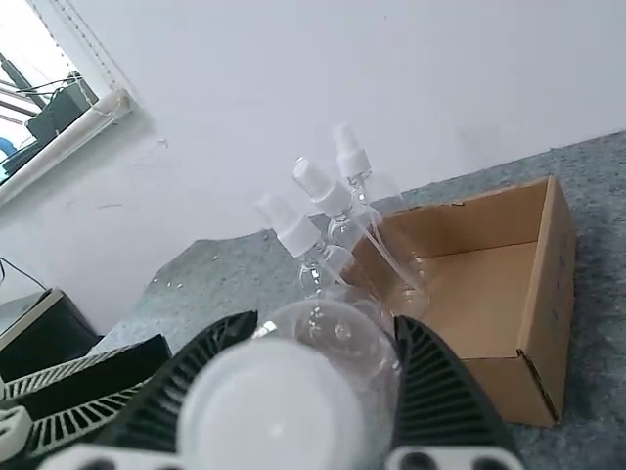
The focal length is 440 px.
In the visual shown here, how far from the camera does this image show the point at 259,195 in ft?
2.022

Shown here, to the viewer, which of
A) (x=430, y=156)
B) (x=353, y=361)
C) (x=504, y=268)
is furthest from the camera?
(x=430, y=156)

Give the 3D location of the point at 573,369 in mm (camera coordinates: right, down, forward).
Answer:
(134, 71, 235)

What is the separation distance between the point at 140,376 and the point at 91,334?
1010 mm

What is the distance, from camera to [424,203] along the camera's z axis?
0.472m

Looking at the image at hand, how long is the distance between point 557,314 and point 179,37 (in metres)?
0.474

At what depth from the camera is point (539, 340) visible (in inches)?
8.09

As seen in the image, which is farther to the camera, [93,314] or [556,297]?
[93,314]

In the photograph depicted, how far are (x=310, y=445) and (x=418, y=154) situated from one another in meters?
0.430

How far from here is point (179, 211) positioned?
696mm

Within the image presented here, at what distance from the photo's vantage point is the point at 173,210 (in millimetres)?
699

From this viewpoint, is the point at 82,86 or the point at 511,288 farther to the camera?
the point at 82,86

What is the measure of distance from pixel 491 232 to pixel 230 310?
0.308 m

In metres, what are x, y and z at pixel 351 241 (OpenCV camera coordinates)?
(0.021, 0.004, 0.315)

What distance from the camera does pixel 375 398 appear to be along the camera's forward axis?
104mm

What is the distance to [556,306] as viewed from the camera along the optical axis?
23.2cm

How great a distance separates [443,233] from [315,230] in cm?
13.7

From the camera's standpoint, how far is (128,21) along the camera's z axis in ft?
1.679

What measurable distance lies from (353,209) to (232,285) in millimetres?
312

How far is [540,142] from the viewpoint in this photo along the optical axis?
1.385ft

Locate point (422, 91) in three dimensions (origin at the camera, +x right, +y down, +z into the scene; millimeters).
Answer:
(99, -143, 439)

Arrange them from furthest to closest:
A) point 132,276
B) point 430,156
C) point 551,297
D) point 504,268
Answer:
point 132,276 > point 430,156 > point 504,268 > point 551,297

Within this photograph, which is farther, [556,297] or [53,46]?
[53,46]
